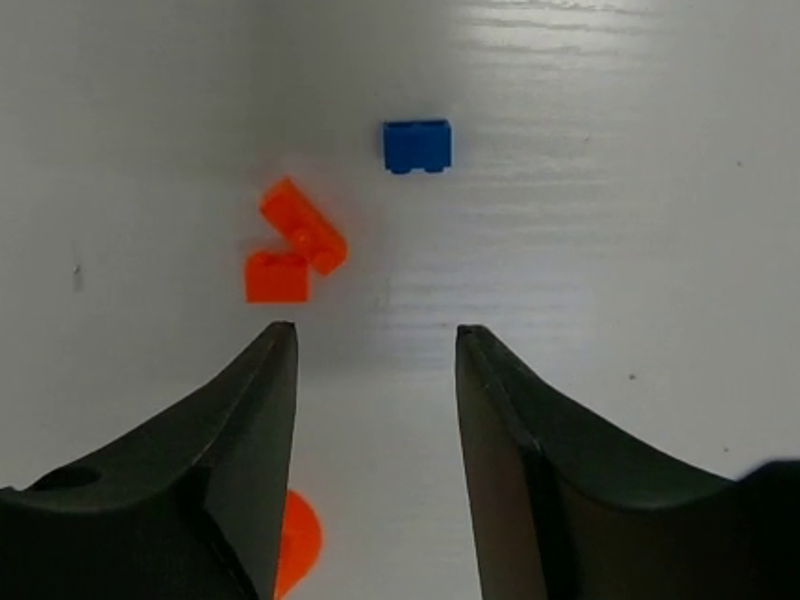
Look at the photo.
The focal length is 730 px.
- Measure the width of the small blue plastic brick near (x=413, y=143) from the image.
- The small blue plastic brick near (x=413, y=143): about 16 millimetres.
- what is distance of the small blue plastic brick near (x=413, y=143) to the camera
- 170 millimetres, roughly.
